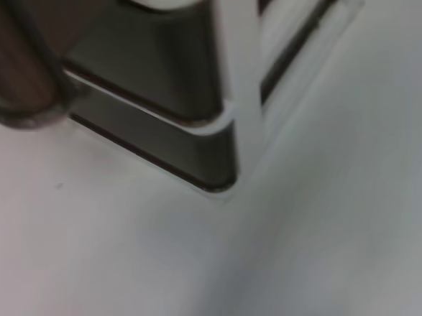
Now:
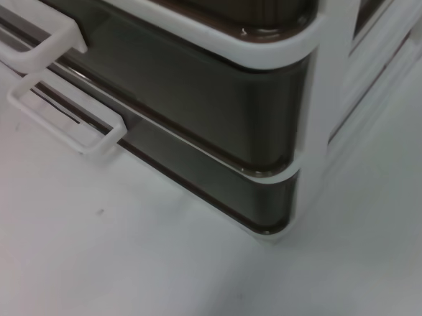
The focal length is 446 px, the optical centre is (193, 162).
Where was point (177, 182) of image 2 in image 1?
[129, 151]
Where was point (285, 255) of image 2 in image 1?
[235, 211]
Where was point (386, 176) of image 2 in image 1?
[325, 131]
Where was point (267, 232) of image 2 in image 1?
[216, 190]
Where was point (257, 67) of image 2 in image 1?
[164, 7]
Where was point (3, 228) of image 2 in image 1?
out of view
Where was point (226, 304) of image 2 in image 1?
[181, 261]
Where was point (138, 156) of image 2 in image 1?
[90, 129]
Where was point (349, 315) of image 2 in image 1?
[296, 260]
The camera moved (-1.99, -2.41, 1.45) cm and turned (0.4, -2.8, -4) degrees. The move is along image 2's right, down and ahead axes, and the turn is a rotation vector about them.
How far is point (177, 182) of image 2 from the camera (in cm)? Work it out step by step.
Same point in image 1: (129, 151)
Lens distortion: small
With the camera's turn undone = (129, 151) rotated by (-0.4, 2.8, 4) degrees = (152, 151)
Disparity in y = 151 - 182 = -31 px
Pixels from centre = 151 - 162 = -11 px
Depth = (focal length * move down - pixels from centre * move ahead) / disparity = (446 * (-2.41) - (-11) * 1.45) / (-31) = (-1074.86 - (-15.95)) / (-31) = -1058.91 / (-31) = 34.2 cm
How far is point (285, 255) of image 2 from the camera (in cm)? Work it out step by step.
Same point in image 1: (235, 211)
Lens distortion: small
With the camera's turn undone = (235, 211) rotated by (-0.4, 2.8, 4) degrees = (253, 218)
Disparity in y = 218 - 255 = -37 px
Pixels from centre = 218 - 162 = 56 px
Depth = (focal length * move down - pixels from centre * move ahead) / disparity = (446 * (-2.41) - 56 * 1.45) / (-37) = (-1074.86 - 81.2) / (-37) = -1156.06 / (-37) = 31.2 cm
